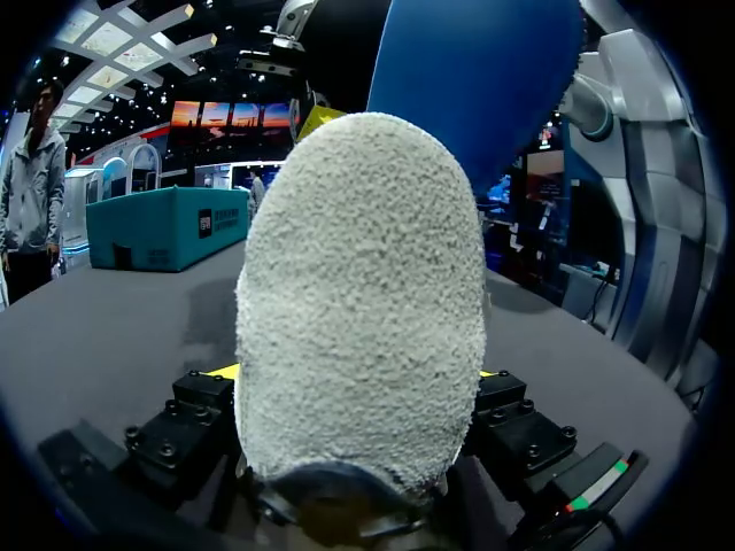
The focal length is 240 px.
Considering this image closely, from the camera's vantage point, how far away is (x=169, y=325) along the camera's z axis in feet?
0.59

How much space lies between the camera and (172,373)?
0.12m

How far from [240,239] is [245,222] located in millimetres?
59

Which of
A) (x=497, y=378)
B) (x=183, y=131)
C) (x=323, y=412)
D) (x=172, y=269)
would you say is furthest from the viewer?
(x=183, y=131)

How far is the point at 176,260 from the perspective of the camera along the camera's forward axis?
31.5cm

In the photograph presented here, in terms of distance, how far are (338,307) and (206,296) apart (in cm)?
27.5

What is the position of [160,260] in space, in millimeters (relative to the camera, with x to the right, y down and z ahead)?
(-336, -25, 307)

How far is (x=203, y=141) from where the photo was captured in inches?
150.76

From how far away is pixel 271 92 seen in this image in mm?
3979

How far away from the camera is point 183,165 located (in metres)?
3.85

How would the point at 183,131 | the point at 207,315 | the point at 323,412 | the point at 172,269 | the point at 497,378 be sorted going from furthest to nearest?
the point at 183,131 → the point at 172,269 → the point at 207,315 → the point at 497,378 → the point at 323,412

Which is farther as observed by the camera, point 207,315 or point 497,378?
point 207,315

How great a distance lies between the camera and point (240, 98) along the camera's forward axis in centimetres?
378.9

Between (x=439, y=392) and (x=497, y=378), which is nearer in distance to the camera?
(x=439, y=392)

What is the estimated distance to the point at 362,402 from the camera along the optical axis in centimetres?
4.6

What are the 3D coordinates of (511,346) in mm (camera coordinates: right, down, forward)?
(146, 69, 194)

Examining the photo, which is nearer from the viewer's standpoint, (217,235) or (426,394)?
(426,394)

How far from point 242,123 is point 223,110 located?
2.011 feet

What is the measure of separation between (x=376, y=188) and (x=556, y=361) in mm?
236

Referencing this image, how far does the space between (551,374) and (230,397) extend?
225 millimetres

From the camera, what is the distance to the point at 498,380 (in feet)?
0.24

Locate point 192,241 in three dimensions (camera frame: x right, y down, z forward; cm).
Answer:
(-29.8, -5.9, 35.7)

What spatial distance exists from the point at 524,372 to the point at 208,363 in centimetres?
24.6
